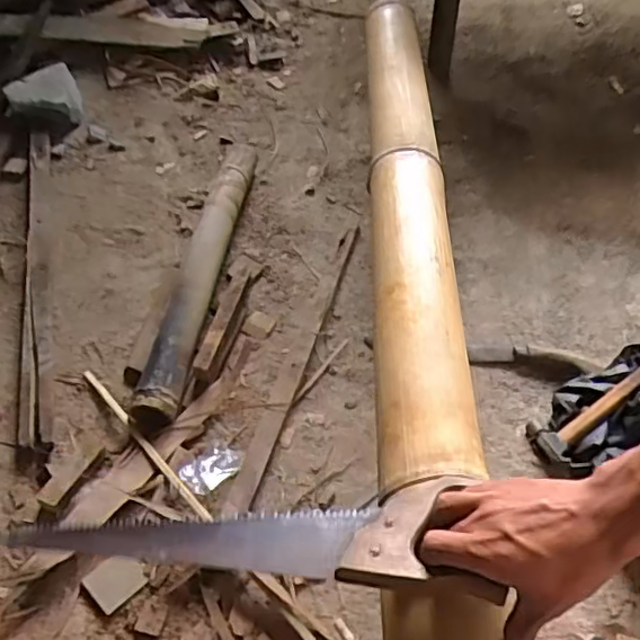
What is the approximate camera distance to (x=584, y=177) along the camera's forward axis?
4.373ft

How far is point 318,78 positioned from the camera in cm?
139.2

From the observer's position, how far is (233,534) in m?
0.498

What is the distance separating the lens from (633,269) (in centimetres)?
115.3

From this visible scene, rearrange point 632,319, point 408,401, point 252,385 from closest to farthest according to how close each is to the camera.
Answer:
point 408,401
point 252,385
point 632,319

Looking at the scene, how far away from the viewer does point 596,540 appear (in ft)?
1.338

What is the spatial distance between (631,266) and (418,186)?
54.1 cm

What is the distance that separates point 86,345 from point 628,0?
177.2 centimetres

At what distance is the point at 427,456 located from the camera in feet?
1.833

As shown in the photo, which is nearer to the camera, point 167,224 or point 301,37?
point 167,224

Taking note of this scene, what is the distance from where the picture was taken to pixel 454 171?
1324 mm

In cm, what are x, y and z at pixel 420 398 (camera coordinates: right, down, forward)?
(9.2, 7.1, 60.5)

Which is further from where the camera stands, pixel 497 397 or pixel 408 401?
pixel 497 397

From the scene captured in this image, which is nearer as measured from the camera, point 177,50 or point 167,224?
point 167,224

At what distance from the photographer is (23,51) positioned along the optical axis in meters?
1.314

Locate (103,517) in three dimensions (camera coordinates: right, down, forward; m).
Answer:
(-0.268, 0.244, 0.818)

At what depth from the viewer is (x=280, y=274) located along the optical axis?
1.108m

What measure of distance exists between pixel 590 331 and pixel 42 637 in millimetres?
884

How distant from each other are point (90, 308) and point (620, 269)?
35.01 inches

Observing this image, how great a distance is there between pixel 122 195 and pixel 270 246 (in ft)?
0.916

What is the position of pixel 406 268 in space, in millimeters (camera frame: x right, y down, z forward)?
(94, -56, 720)

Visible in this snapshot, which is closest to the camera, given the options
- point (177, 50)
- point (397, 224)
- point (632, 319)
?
point (397, 224)

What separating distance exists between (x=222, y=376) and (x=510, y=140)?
2.652ft
